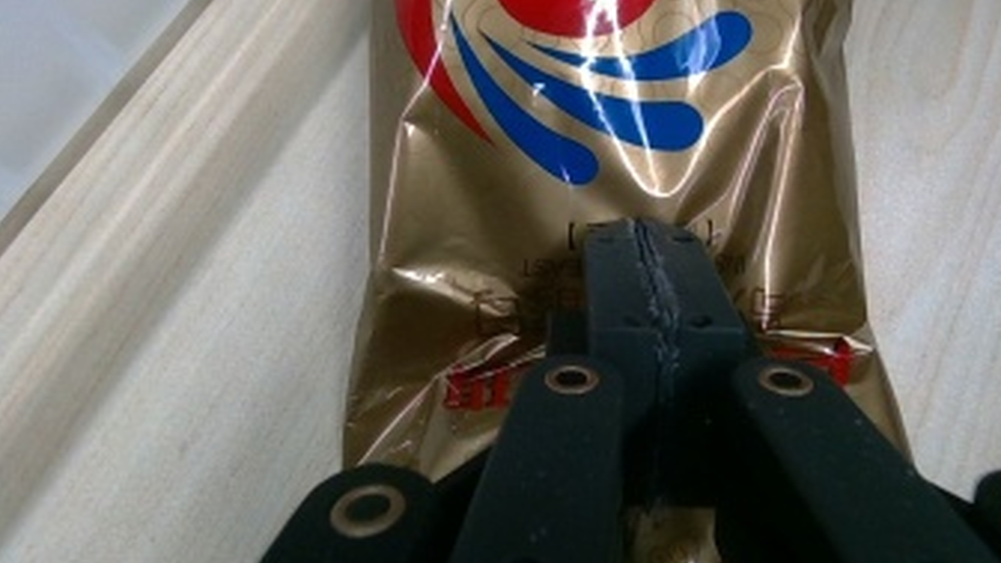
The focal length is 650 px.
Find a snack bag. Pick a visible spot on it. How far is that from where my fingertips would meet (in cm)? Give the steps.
Where the fingertips would meet: at (636, 278), depth ≈ 11.4 cm
Snack bag: at (609, 84), depth ≈ 9.0 cm
Forward = object depth - fingertip depth = 9.0 - 11.4 = -2.4 cm
Right of the fingertips ≈ -0.6 cm
Down from the fingertips ≈ -2.8 cm
Straight-line distance = √(forward² + right² + down²) = √((-2.4)² + (-0.6)² + (-2.8)²) = 3.7 cm
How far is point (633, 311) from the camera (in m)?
0.08
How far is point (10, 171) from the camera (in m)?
0.11
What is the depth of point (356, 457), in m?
0.09
